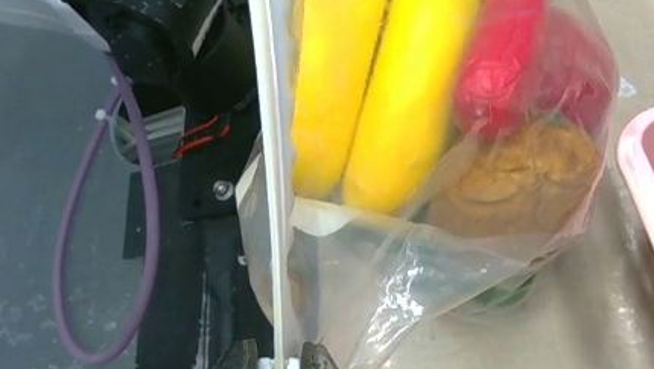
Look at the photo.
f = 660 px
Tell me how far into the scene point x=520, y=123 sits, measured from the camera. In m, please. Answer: 0.226 meters.
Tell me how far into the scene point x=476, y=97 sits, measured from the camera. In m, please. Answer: 0.221 meters.
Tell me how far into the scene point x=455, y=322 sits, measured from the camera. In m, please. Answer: 0.348 meters.
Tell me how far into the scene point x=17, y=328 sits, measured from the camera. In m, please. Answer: 0.453 meters.
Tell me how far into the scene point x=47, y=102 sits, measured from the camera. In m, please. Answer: 0.544 meters.
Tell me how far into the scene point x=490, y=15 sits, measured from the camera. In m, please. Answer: 0.236 meters.
